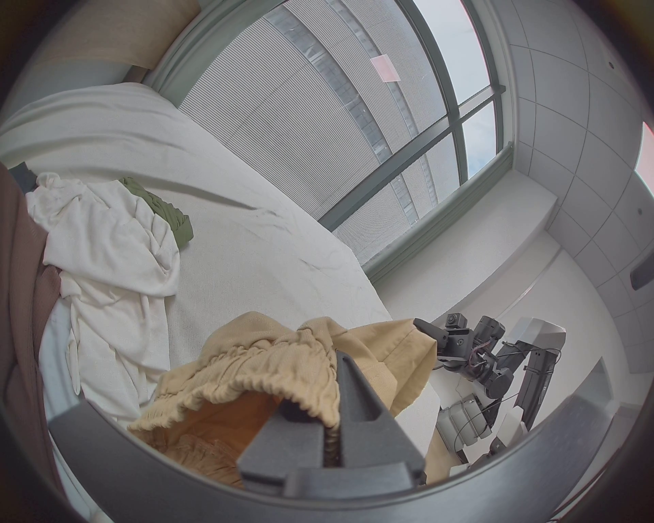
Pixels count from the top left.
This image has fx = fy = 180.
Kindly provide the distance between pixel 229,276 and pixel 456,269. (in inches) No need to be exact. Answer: about 87 in
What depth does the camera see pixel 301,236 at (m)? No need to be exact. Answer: about 0.79 m
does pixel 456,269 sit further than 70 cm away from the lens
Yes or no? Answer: yes
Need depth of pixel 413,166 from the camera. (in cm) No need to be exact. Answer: about 135 cm
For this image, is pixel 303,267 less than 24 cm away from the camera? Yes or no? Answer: no
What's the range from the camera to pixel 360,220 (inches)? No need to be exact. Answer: about 62 in
